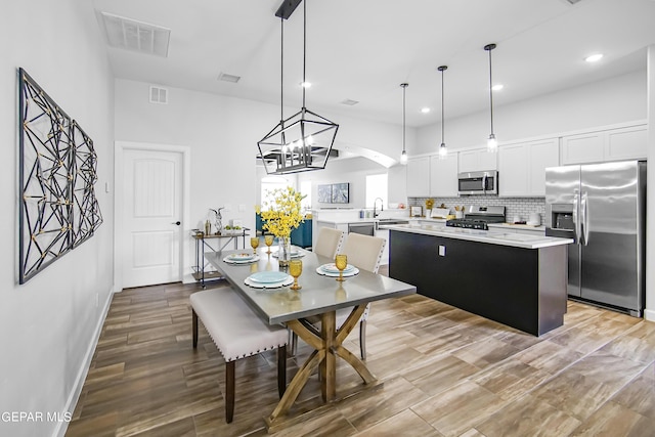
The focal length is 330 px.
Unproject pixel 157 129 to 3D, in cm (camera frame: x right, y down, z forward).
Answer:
(-238, -124, 466)

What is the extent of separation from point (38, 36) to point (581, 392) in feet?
12.1

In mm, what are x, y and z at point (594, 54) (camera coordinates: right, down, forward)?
(2965, -1821, 3705)

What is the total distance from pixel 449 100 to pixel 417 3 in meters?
2.90

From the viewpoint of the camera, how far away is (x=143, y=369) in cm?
251

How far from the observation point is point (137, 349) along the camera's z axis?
284cm

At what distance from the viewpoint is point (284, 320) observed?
1.62 m

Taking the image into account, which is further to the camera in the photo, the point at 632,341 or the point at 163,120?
the point at 163,120

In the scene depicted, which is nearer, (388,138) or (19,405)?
(19,405)

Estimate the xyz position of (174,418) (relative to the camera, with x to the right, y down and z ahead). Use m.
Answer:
(-0.90, 1.18, 1.97)

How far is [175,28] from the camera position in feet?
10.3

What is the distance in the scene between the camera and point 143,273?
473cm

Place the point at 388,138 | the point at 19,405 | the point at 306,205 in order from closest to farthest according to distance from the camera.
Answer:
the point at 19,405
the point at 388,138
the point at 306,205

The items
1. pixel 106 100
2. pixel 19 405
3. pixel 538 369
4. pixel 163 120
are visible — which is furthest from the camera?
pixel 163 120

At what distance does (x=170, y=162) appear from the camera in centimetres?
483

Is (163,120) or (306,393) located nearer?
(306,393)

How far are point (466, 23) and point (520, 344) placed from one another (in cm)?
295

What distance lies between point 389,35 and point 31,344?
3.50m

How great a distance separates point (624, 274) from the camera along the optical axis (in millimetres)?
3748

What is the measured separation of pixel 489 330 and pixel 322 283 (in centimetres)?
208

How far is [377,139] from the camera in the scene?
6656 mm

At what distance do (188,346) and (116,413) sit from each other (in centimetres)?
91

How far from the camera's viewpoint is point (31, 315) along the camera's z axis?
1.38 metres
